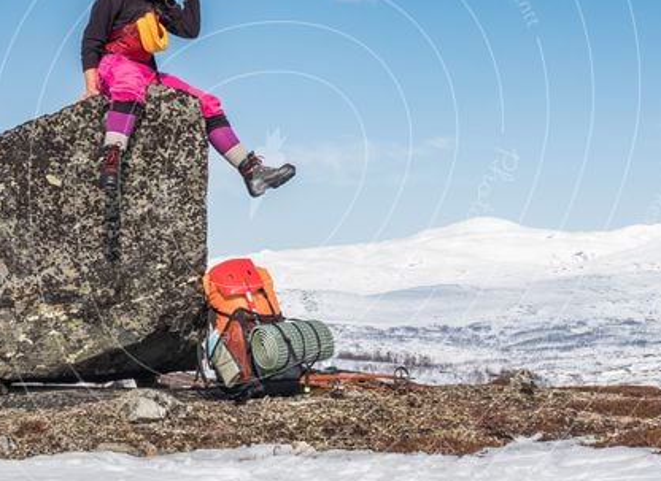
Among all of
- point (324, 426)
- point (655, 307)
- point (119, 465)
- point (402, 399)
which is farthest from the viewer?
point (655, 307)

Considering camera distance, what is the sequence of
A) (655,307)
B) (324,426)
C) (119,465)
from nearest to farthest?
1. (119,465)
2. (324,426)
3. (655,307)

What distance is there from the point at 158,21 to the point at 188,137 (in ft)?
6.28

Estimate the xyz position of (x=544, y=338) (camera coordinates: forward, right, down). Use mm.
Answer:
(53960, 11942, 5516)

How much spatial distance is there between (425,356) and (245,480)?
3496 centimetres

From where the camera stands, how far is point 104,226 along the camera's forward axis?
48.0 feet

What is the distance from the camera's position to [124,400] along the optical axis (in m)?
12.9

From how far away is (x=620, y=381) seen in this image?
28011 millimetres

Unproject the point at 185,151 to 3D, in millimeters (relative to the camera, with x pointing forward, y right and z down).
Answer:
(14921, -2335, -1427)

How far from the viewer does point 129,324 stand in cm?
1479

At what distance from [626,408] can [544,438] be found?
3.23 metres

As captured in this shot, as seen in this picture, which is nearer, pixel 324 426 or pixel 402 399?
pixel 324 426

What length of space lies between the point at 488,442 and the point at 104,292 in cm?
662

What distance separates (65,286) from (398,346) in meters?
37.3

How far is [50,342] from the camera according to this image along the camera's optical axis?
14.8 meters

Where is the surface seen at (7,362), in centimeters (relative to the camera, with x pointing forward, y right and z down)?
(1479, -518, 196)

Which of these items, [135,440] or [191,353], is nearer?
[135,440]

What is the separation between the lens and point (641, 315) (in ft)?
202

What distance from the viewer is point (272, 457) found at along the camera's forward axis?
10300 mm

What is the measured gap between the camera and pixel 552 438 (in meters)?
11.4

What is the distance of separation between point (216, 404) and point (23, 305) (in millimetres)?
3576

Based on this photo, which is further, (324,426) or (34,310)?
(34,310)

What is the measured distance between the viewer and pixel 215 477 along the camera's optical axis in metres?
9.40
